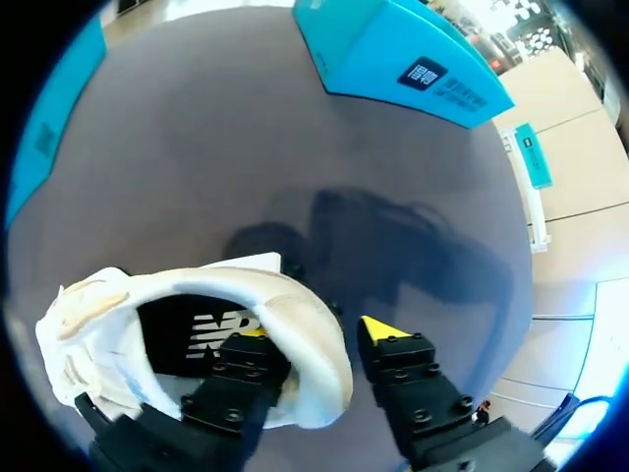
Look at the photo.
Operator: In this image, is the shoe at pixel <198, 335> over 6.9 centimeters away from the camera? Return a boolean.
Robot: True
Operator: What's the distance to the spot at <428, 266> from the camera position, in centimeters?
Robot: 22.4 centimeters or so.
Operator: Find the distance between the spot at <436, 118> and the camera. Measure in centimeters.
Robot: That's 28.2 centimeters.
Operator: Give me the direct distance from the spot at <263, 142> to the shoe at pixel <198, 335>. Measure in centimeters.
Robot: I get 17.0 centimeters.
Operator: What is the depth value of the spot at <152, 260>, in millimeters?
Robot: Around 124 millimeters.
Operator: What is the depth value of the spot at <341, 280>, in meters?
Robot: I'd estimate 0.182 meters.
